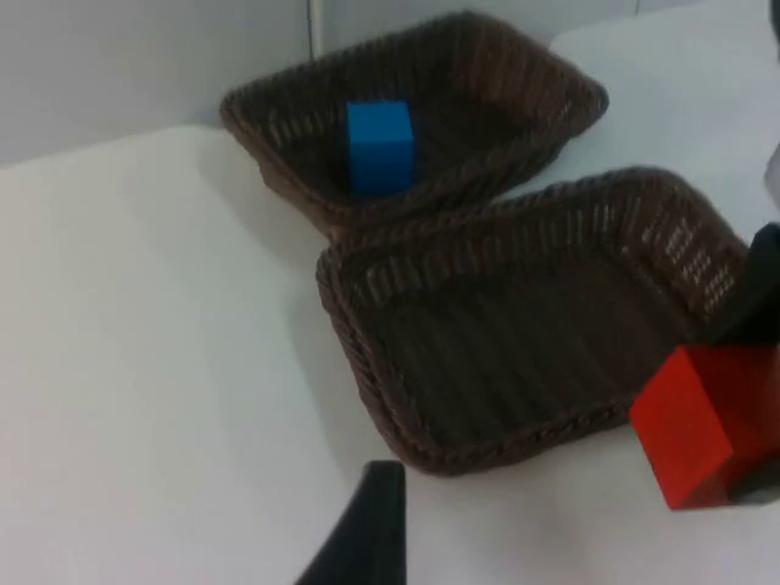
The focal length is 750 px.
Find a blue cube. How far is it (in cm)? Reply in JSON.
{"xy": [380, 124], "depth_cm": 59.4}
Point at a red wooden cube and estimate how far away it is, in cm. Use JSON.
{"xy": [705, 417], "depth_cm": 28.9}
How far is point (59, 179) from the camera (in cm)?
64.7
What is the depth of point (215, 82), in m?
0.687
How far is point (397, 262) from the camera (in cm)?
53.5
